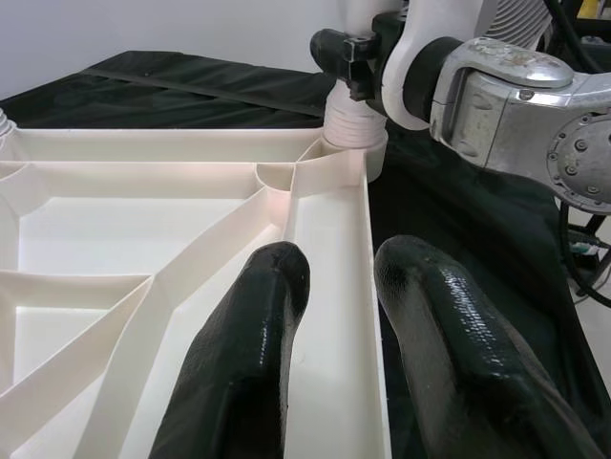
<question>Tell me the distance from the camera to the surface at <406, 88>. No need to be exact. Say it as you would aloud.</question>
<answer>Eight inches</answer>
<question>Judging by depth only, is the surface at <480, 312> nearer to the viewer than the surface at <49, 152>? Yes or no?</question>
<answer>Yes</answer>
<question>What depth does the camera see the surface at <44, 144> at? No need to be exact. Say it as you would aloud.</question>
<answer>Eleven inches</answer>
